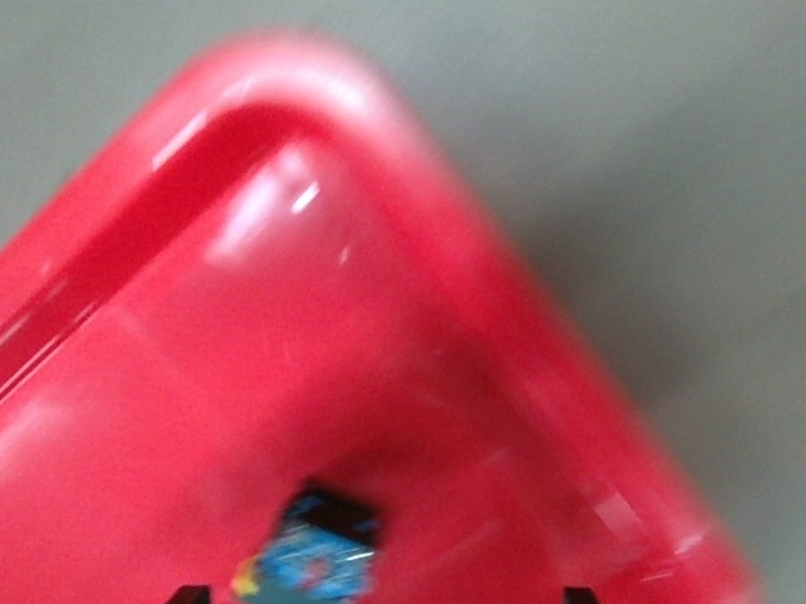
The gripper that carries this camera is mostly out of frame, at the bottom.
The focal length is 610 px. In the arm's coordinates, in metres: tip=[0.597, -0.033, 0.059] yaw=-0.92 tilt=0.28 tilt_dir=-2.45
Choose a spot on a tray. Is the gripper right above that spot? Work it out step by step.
Tray: at (158, 381)
Where the gripper would land: (396, 466)
Error right in the image ≈ -0.084 m
Error up in the image ≈ 0.039 m
Image right, in the arm's axes = (cos(yaw), sin(yaw)) = (cos(-0.92), sin(-0.92)) = (0.606, -0.796)
Image up, in the arm's axes = (-sin(yaw), cos(yaw)) = (0.796, 0.606)
Move = error right * image right + error up * image up = -0.084 * (0.606, -0.796) + 0.039 * (0.796, 0.606) = (-0.020, 0.090) m
New position = tip + move = (0.597, -0.033) + (-0.020, 0.090) = (0.577, 0.057) m
Length of the move = sqrt((-0.020)^2 + 0.090^2) = 0.092 m
Lined up (within 0.02 m)? 0.092 >= 0.02, so no
